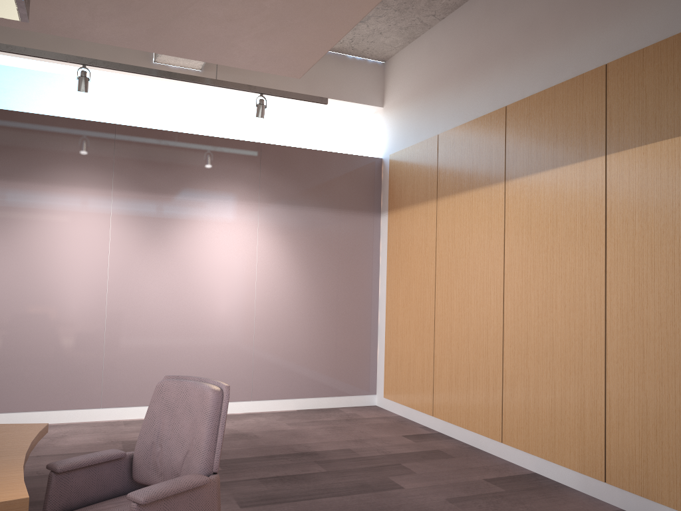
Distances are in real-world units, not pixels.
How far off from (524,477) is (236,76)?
16.4 feet

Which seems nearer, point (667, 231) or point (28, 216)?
point (667, 231)

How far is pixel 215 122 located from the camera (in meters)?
6.87

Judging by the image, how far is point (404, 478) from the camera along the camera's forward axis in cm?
439

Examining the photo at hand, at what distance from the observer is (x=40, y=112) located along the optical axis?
6.14m

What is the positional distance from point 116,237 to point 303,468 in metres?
3.12

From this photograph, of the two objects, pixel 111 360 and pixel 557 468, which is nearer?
pixel 557 468

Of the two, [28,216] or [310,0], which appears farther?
[28,216]

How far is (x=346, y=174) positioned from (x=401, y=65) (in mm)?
1439

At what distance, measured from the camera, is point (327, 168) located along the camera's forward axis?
23.1 feet

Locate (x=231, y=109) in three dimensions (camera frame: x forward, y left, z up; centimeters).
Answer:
(695, 129, 172)

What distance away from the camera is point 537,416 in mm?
4638

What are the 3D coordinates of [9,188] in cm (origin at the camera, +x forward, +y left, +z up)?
(571, 320, 65)

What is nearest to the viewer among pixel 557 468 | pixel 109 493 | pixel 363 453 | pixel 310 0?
pixel 109 493

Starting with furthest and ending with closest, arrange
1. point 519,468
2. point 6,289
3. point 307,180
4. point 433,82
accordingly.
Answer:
point 307,180
point 433,82
point 6,289
point 519,468

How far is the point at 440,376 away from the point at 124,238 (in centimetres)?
353

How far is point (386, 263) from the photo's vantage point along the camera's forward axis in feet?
23.4

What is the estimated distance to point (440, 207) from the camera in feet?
19.9

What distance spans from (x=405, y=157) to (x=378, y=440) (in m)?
3.16

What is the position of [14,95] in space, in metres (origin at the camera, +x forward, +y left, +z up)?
(6.06, 3.34, 1.64)

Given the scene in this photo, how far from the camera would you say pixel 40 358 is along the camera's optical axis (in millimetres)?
5751

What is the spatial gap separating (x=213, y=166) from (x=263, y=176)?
579mm

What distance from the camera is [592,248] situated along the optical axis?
421 cm
